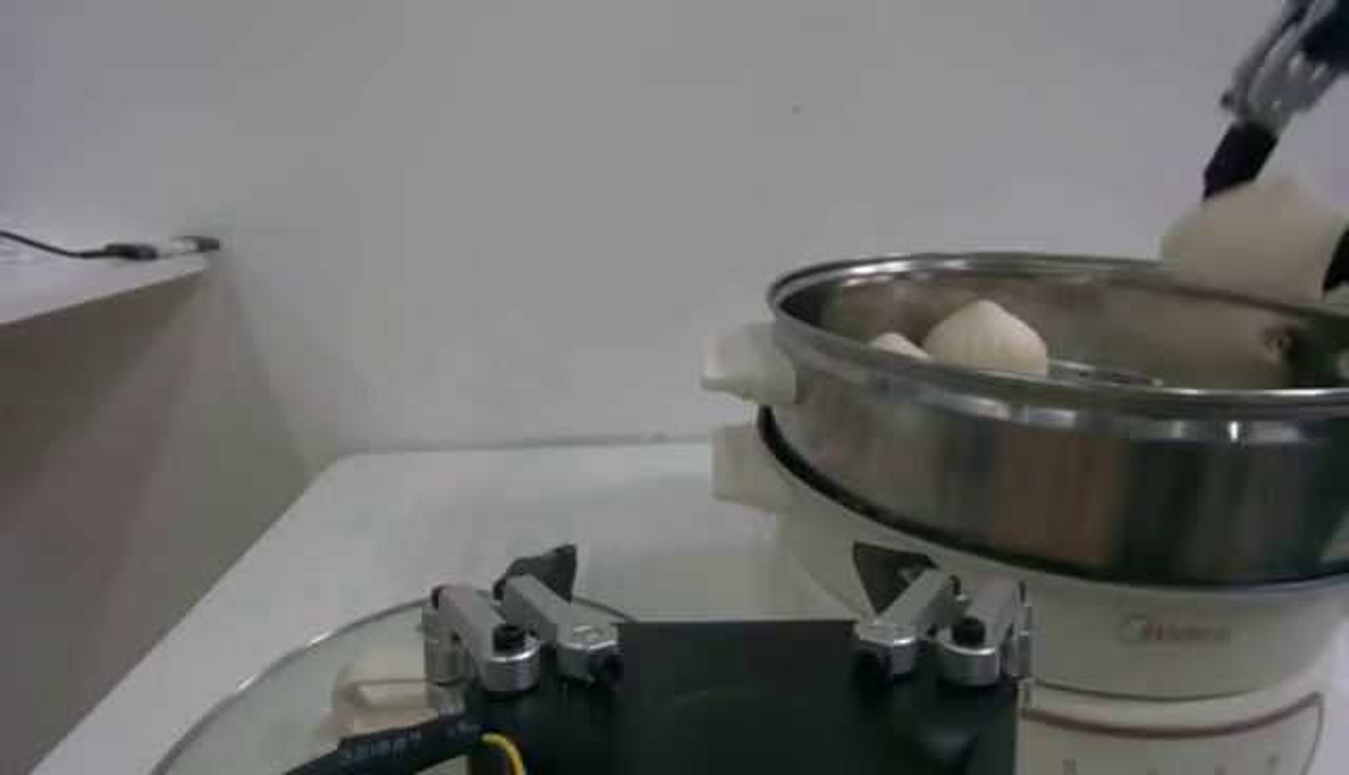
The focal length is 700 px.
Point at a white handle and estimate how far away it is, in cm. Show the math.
Location: (747, 367)
Opposite edges: (705, 364), (791, 364)
Size in pixels = 791 − 705 = 86 px
Real size ≈ 4.3 cm
Distance = focal length × real size / size in pixels = 700 × 4.3 / 86 = 35.0 cm
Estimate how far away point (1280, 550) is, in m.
0.235
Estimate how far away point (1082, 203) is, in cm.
65.9
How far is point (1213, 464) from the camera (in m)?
0.225
